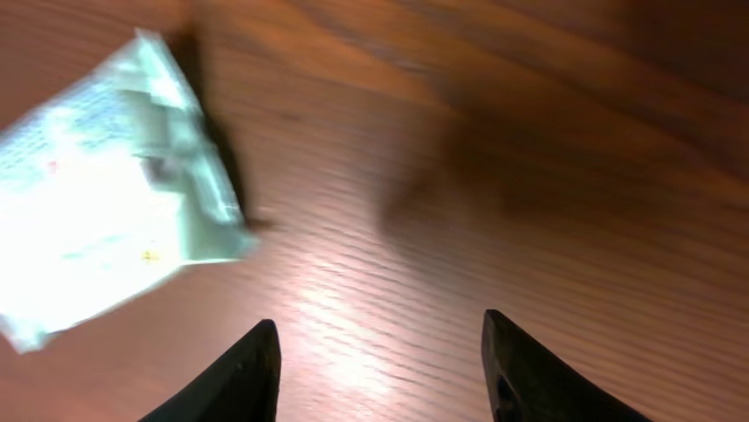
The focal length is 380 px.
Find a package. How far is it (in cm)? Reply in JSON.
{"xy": [121, 212], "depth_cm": 12.8}
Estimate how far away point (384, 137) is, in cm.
13.1
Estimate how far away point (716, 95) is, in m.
0.110
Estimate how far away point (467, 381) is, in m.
0.140
